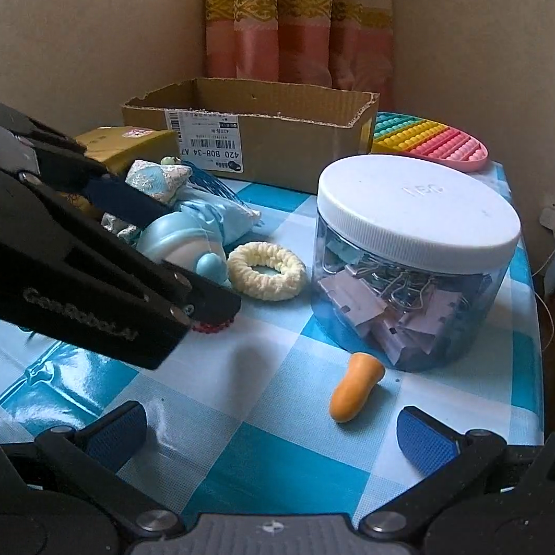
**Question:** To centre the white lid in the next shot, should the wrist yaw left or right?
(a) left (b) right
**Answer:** (b)

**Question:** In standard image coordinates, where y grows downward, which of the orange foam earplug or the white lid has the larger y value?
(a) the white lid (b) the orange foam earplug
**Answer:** (b)

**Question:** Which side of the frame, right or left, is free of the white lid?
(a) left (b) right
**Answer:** (a)

